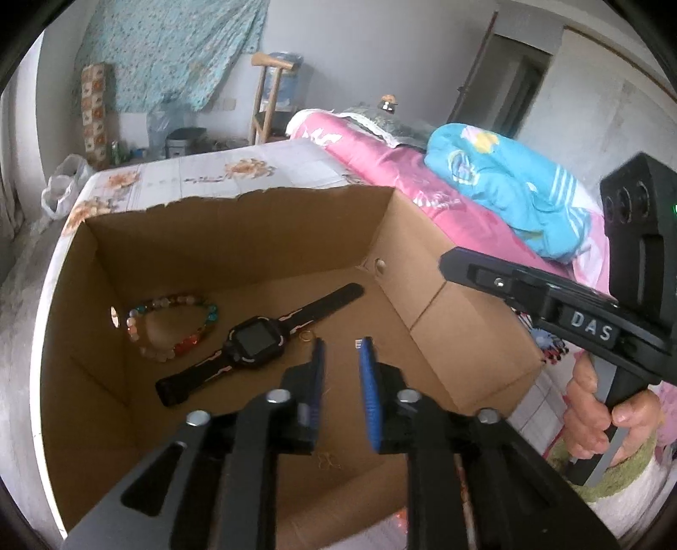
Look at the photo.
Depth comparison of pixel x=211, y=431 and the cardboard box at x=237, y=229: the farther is the cardboard box at x=237, y=229.
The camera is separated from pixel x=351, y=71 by 156.9 centimetres.
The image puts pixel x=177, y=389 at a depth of 16.8 centimetres.
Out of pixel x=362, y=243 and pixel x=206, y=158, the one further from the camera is pixel x=206, y=158.
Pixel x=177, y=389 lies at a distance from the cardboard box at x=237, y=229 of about 14.4 centimetres.
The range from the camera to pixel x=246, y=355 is 20.0 centimetres.
